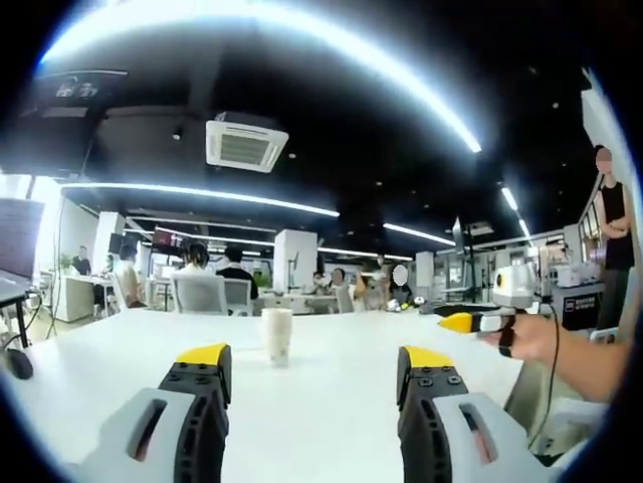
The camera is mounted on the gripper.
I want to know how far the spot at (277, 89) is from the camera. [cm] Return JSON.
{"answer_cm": 173.3}
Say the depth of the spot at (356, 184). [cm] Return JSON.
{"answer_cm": 352.3}
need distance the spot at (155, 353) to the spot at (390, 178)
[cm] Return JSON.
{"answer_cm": 360.3}
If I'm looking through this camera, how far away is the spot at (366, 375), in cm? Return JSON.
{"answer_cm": 39.7}
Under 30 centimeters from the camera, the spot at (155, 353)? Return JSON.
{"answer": false}
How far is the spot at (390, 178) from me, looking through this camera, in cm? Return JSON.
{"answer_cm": 324.8}
